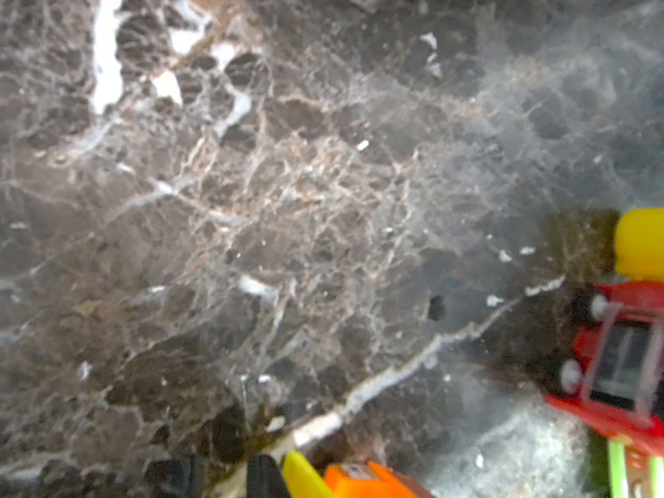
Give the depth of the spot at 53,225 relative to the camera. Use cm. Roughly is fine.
8 cm from the camera.
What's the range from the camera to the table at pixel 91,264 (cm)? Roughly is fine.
That's 8 cm.
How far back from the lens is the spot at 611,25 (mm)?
It's roughly 165 mm from the lens.
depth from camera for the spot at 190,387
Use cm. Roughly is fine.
Roughly 9 cm.
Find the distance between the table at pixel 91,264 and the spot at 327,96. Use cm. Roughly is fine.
7 cm
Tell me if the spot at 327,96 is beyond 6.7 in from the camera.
No.
